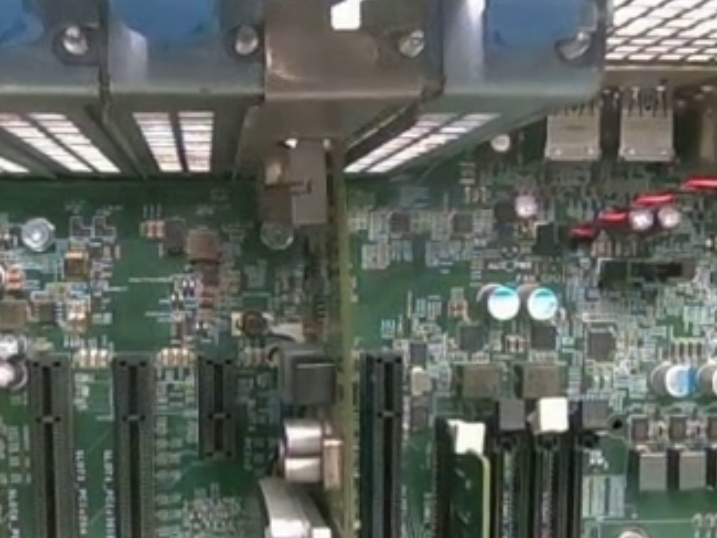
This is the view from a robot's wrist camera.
Please compare the spot at pixel x=166, y=102 and the green motherboard @ x=111, y=298 and say which is nearer to the camera. Format: JSON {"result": "spot at pixel x=166, y=102"}
I'm wondering how far the spot at pixel x=590, y=477 is from the green motherboard @ x=111, y=298. Use centimeters. Format: JSON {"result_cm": 13.1}
Between the spot at pixel x=38, y=477 and the spot at pixel x=338, y=62, what's closest to the camera? Format: JSON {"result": "spot at pixel x=338, y=62"}
Which is at less depth: the spot at pixel x=667, y=69 or the spot at pixel x=590, y=477? Format: JSON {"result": "spot at pixel x=667, y=69"}
How far does the spot at pixel x=126, y=331 sit from the spot at pixel x=612, y=519 in centimeters? Format: JSON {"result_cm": 13.4}
Give me the depth of the spot at pixel x=126, y=331. Use centimeters. Format: JSON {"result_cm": 20.9}
What is the direct line distance between the spot at pixel x=667, y=69 and the spot at pixel x=38, y=477 in centimeters? Format: JSON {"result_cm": 17.1}
Compute the depth of the spot at pixel x=612, y=519 in camera coordinates. Use centimeters. Format: JSON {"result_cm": 23.0}
